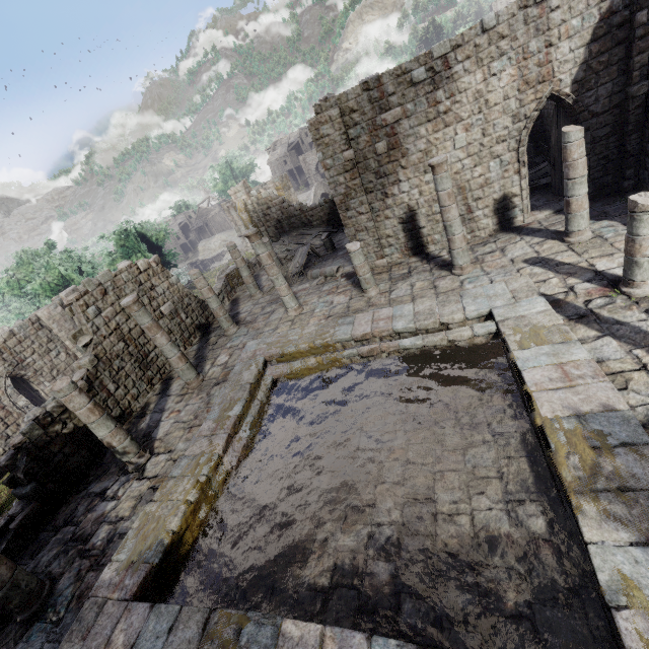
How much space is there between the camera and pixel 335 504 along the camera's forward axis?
655 cm

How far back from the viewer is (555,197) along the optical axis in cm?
1360

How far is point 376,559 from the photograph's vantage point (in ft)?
17.8

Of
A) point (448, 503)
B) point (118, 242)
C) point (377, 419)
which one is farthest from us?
point (118, 242)

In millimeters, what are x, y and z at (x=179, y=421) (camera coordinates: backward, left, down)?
(-11062, 4926, 3301)

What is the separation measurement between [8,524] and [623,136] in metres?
22.5

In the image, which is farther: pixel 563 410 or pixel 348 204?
pixel 348 204

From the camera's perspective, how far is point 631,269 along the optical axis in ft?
24.1

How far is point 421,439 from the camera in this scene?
22.9ft

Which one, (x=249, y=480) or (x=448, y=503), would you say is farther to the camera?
(x=249, y=480)

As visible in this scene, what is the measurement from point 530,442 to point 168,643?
273 inches

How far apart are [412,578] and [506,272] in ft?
29.8

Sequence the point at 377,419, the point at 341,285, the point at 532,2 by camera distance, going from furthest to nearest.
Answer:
the point at 341,285
the point at 532,2
the point at 377,419

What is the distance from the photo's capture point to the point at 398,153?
1251 centimetres

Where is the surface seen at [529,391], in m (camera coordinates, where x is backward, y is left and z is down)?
(-6.20, -3.92, 1.29)

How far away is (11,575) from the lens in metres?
6.84

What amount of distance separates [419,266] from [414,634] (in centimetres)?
1160

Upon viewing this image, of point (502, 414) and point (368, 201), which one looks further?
point (368, 201)

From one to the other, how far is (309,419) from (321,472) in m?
1.78

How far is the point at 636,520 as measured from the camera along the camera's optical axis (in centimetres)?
410

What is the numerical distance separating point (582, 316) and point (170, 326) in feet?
50.8

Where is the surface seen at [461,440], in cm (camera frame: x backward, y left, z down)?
(-659, -279, 236)

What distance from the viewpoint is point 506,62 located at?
1053 centimetres
